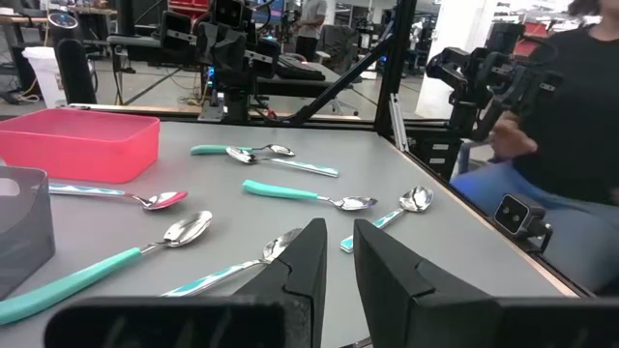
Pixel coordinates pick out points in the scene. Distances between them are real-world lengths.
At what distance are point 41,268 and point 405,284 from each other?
1.184 feet

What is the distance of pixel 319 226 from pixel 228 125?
0.674 meters

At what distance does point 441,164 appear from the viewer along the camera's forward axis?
875 millimetres

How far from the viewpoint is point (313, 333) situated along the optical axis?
0.060 metres

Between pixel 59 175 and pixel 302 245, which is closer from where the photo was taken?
pixel 302 245

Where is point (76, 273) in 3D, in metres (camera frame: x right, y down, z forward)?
(-0.209, 0.085, 0.275)

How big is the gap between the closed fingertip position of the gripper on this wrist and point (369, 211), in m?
0.344

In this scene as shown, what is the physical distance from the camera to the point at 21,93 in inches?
139.25

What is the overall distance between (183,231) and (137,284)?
7.2 centimetres

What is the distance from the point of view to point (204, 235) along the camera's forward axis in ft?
1.175

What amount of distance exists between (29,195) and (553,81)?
2.173ft

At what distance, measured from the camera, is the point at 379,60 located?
751mm

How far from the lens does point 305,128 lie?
2.506ft

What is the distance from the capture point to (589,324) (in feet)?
0.117

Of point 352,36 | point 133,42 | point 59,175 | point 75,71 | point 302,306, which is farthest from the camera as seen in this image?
point 352,36

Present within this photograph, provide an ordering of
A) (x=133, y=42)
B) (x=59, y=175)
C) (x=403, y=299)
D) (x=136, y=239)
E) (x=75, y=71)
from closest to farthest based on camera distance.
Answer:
(x=403, y=299)
(x=136, y=239)
(x=59, y=175)
(x=133, y=42)
(x=75, y=71)

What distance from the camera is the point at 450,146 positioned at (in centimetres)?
85.8

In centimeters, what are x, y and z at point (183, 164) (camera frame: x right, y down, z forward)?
(-21.4, -2.0, 51.9)

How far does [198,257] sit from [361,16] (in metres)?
4.799

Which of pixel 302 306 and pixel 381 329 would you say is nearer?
pixel 302 306

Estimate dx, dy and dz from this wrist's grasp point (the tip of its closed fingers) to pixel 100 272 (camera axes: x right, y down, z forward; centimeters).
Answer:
(-20.1, 6.7, 17.0)

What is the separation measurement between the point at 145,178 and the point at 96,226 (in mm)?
125

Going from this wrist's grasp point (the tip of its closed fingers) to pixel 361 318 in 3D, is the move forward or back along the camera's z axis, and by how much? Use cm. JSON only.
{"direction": "forward", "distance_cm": 16.6}

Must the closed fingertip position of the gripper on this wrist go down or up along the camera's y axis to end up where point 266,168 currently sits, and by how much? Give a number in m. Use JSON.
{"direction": "up", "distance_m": 0.033}

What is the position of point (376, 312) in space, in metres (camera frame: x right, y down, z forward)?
(0.017, 0.035, 0.081)

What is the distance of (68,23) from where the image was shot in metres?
1.648

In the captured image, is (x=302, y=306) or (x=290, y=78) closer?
(x=302, y=306)
